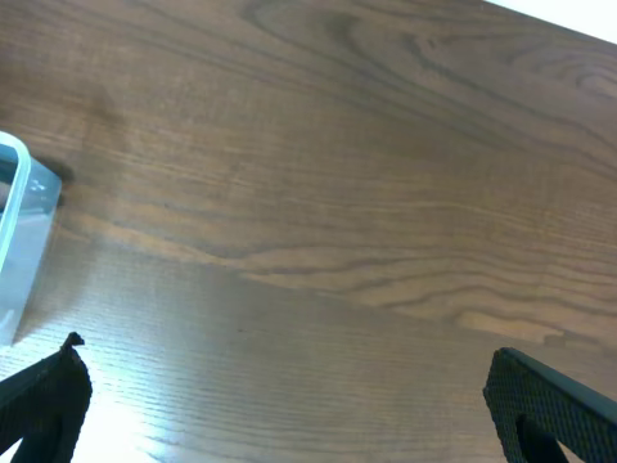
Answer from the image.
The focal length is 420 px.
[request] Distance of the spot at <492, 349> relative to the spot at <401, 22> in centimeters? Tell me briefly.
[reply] They're about 35.5 centimetres apart.
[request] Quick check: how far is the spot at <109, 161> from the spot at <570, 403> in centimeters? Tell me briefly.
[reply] I'd say 39.7 centimetres.
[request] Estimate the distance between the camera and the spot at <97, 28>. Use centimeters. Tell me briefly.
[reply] About 38.7 centimetres from the camera.
